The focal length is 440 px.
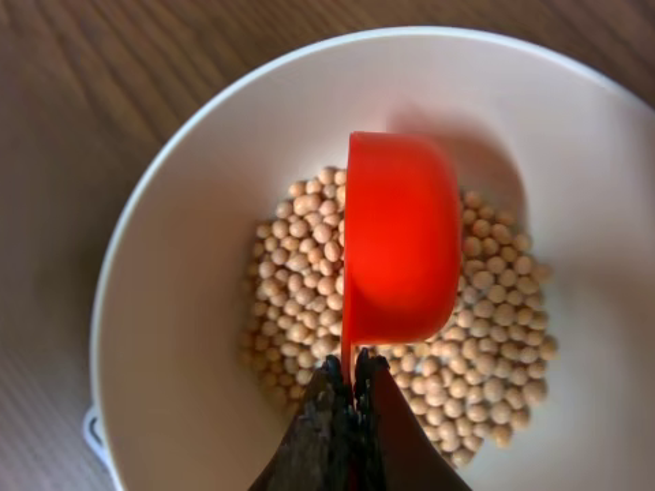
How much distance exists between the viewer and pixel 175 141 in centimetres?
12.2

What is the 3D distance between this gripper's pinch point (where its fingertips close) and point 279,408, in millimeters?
86

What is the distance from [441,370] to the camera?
0.535ft

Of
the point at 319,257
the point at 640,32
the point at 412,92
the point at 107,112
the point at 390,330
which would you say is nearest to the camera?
the point at 390,330

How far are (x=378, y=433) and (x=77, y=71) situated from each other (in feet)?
0.848

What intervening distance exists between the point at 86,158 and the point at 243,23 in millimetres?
109

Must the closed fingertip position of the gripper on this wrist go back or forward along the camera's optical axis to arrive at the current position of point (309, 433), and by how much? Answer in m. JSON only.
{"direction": "back", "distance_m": 0.024}

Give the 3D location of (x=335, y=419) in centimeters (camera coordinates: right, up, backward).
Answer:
(0.1, -3.0, -7.5)

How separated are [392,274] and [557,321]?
9.3 cm

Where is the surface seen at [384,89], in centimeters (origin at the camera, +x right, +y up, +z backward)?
(1.7, 4.7, -13.1)

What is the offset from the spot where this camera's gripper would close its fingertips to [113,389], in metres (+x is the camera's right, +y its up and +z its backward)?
(-0.061, -0.006, -0.029)

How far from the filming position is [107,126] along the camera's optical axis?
0.237m

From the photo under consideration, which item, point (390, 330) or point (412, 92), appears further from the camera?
point (412, 92)

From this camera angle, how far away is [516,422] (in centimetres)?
15.8

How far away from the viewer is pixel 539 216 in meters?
0.156

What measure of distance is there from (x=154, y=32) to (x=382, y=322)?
0.215 metres

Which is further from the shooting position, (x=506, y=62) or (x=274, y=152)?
(x=274, y=152)

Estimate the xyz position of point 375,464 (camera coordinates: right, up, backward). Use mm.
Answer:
(7, -30, -61)

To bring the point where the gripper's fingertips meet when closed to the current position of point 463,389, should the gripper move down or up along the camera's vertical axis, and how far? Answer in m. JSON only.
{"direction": "down", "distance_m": 0.018}

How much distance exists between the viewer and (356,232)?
0.100m

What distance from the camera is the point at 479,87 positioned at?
123 mm

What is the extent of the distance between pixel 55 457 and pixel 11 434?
2.8 cm

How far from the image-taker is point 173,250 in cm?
13.8

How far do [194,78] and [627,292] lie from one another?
0.700 ft

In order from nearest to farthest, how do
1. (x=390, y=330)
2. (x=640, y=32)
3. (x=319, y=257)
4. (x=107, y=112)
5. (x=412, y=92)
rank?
(x=390, y=330) → (x=412, y=92) → (x=319, y=257) → (x=640, y=32) → (x=107, y=112)

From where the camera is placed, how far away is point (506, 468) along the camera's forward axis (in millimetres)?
154

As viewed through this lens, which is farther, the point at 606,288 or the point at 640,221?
the point at 606,288
